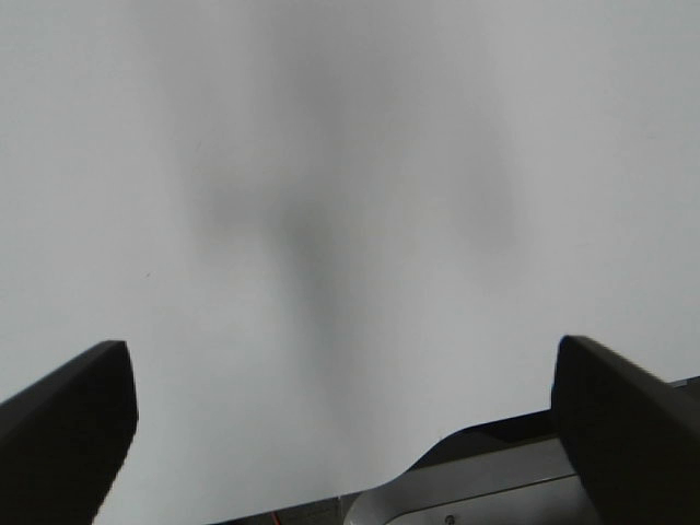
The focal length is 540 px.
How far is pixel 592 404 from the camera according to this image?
0.346 feet

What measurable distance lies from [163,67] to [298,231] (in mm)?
98

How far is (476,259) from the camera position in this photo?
10.87 inches

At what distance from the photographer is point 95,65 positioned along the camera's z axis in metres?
0.247

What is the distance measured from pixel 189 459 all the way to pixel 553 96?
0.852ft

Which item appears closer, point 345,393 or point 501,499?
point 345,393

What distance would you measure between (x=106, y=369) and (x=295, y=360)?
7.00 inches

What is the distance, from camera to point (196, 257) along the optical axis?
0.266 metres

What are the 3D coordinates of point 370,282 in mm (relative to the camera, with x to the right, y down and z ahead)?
(11, 22, 274)

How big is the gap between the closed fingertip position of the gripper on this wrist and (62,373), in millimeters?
57

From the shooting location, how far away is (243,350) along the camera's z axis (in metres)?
0.275

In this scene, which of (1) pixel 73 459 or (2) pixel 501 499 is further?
(2) pixel 501 499

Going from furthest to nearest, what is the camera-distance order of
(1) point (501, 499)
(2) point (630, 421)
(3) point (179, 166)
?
(1) point (501, 499)
(3) point (179, 166)
(2) point (630, 421)

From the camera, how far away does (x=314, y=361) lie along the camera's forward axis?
0.280 m

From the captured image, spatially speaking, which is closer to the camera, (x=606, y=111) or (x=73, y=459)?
(x=73, y=459)

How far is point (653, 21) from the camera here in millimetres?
262

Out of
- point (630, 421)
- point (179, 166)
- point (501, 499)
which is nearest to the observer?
point (630, 421)

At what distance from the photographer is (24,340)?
0.265 metres

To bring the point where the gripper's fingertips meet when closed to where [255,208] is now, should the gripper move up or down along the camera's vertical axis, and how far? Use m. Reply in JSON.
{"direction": "up", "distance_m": 0.047}

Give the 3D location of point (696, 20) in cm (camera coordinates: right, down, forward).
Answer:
(16.9, -10.6, 26.4)

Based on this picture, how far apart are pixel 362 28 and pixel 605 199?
0.485ft

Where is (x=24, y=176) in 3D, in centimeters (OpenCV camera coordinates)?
(-15.0, -2.9, 25.3)

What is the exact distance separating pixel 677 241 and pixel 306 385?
0.206 meters

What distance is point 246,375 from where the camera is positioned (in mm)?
278

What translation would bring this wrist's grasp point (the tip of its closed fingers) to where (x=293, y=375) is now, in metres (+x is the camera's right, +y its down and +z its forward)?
(-0.028, 0.039, 0.159)

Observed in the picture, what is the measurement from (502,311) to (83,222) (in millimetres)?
213

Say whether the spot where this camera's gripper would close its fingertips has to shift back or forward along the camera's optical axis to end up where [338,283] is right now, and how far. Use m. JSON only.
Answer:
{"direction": "forward", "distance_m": 0.153}
